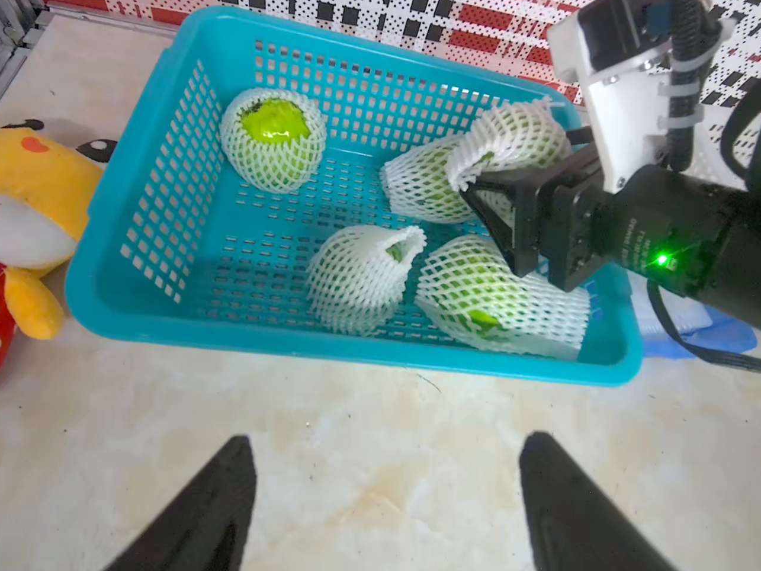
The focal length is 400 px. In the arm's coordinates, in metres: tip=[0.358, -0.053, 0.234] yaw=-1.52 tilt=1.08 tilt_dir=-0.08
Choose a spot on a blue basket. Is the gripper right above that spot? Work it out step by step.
Blue basket: pixel (366, 351)
Spot straight below the gripper: (313, 496)
Offset right in the picture ≈ 0.014 m
Offset up in the picture ≈ 0.061 m
Picture right, in the arm's axes = (cos(yaw), sin(yaw)) = (cos(-1.52), sin(-1.52)) = (0.051, -0.999)
Picture up, in the arm's axes = (-sin(yaw), cos(yaw)) = (0.999, 0.051)
Move = offset right · picture right + offset up · picture up = 0.014 · (0.051, -0.999) + 0.061 · (0.999, 0.051) = (0.062, -0.011) m
Goal = tip + move = (0.358, -0.053) + (0.062, -0.011) = (0.420, -0.064) m
Length of the move = √(0.062² + (-0.011)²) = 0.063 m
Lined up (within 0.02 m)? 0.063 ≥ 0.02, so no
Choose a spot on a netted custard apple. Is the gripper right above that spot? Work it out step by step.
Netted custard apple: pixel (433, 176)
Spot straight below the gripper: (313, 496)
Offset right in the picture ≈ 0.076 m
Offset up in the picture ≈ 0.223 m
Picture right, in the arm's axes = (cos(yaw), sin(yaw)) = (cos(-1.52), sin(-1.52)) = (0.051, -0.999)
Picture up, in the arm's axes = (-sin(yaw), cos(yaw)) = (0.999, 0.051)
Move = offset right · picture right + offset up · picture up = 0.076 · (0.051, -0.999) + 0.223 · (0.999, 0.051) = (0.227, -0.065) m
Goal = tip + move = (0.358, -0.053) + (0.227, -0.065) = (0.585, -0.118) m
Length of the move = √(0.227² + (-0.065)²) = 0.236 m
Lined up (within 0.02 m)? 0.236 ≥ 0.02, so no
